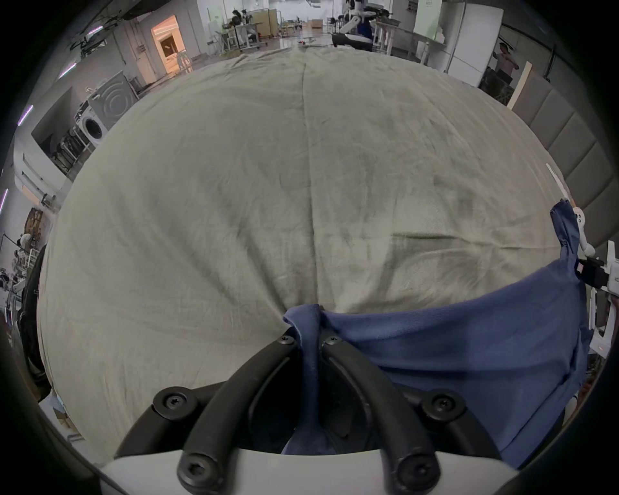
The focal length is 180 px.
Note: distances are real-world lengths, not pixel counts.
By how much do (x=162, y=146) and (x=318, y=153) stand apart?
0.725 feet

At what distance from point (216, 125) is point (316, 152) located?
0.462 ft

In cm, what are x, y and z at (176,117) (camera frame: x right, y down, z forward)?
(-22.7, -22.3, 20.4)

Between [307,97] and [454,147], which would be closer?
[454,147]

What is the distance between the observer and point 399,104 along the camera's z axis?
0.616 feet

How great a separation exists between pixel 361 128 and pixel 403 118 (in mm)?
77

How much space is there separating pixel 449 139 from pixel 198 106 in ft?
1.25

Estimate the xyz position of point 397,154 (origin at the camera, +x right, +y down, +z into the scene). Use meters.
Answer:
(0.084, -0.090, 0.149)

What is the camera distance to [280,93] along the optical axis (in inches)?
7.78

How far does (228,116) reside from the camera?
180mm

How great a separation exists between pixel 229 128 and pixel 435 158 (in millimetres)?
225

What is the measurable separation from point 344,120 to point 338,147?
0.164 feet

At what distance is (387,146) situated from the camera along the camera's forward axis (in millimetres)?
150

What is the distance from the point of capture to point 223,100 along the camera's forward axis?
0.673 feet

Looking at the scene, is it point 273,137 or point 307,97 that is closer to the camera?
point 273,137

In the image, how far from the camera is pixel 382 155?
0.486 ft

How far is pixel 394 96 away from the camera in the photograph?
0.20m

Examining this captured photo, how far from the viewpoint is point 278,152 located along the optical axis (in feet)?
0.49

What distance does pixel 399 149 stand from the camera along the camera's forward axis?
5.89 inches

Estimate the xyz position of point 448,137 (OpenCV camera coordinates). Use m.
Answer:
(0.180, -0.144, 0.164)
